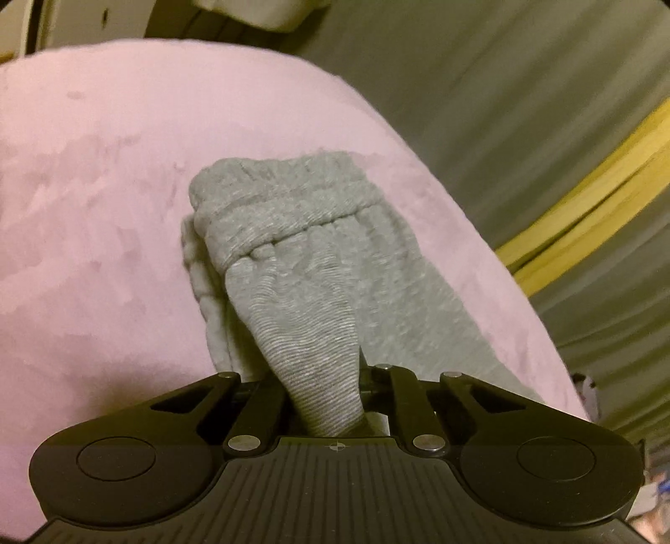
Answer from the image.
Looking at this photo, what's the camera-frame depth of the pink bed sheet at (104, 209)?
It's 13.9 cm away.
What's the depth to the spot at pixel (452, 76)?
I'd say 89.7 cm.
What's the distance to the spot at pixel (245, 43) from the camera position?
About 116.9 cm.
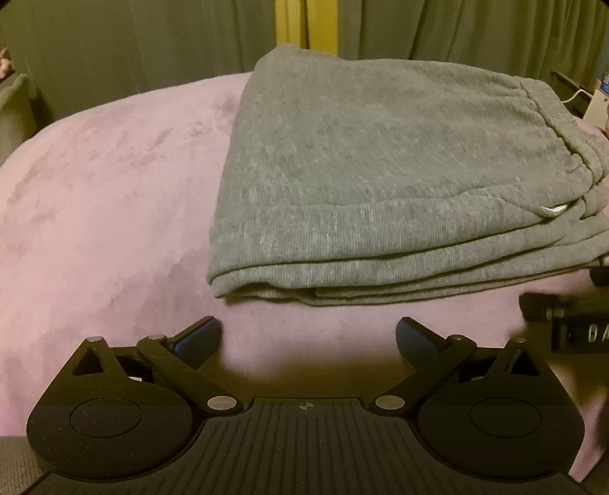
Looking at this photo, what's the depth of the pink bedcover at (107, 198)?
It's 19.7 cm away.
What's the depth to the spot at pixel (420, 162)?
I'd say 15.4 cm.
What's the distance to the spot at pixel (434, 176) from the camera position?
About 14.0 cm.
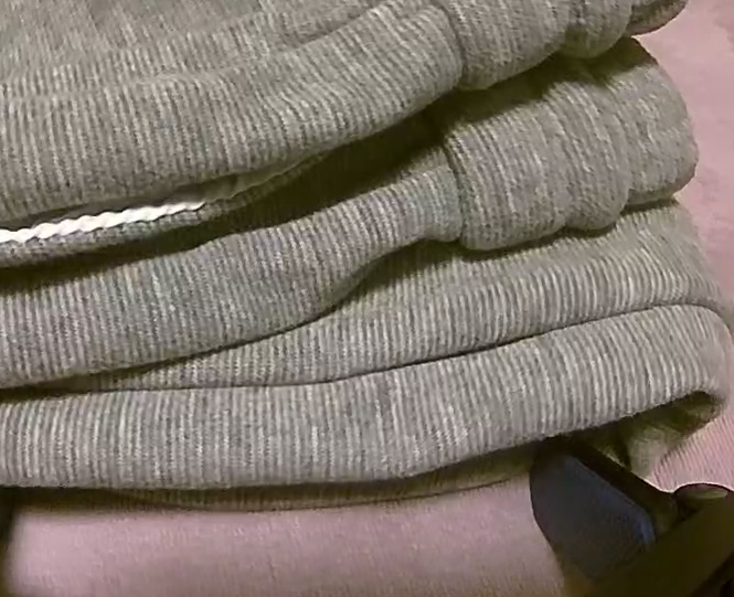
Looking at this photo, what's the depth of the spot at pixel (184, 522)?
It's 14.8 cm away.
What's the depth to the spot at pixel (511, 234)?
I'd say 16.5 cm.
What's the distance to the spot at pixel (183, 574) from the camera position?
About 14.3 cm.
